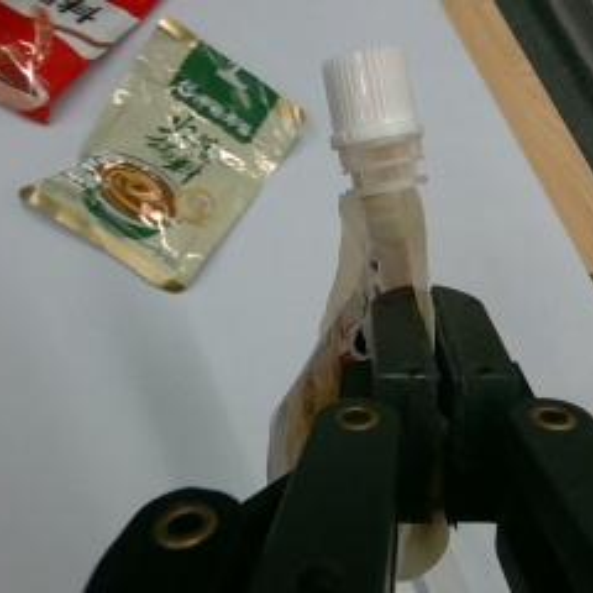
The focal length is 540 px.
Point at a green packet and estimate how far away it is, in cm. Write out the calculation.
Location: (196, 132)
Edge pixels: (99, 243), (238, 66)
Size in pixels = √((238 − 99)² + (243 − 66)²) = 225 px
Real size ≈ 17.0 cm
Distance = focal length × real size ÷ size in pixels = 540 × 17.0 ÷ 225 = 40.8 cm
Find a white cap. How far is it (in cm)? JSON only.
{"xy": [366, 72], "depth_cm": 9.6}
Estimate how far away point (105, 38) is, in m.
0.406
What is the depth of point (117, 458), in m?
0.331
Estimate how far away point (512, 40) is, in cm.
57.0
